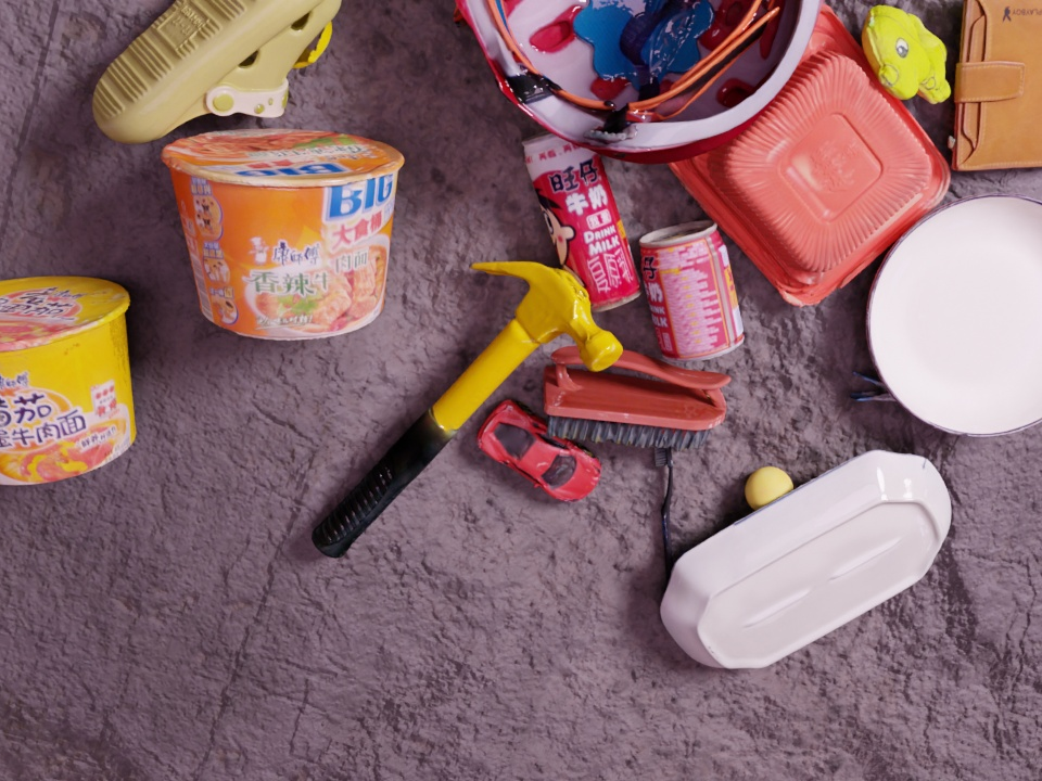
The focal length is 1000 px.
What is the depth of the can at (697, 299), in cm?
75.4
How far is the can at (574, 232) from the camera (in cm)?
73.5
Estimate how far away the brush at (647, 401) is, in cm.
77.7
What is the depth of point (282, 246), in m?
0.619
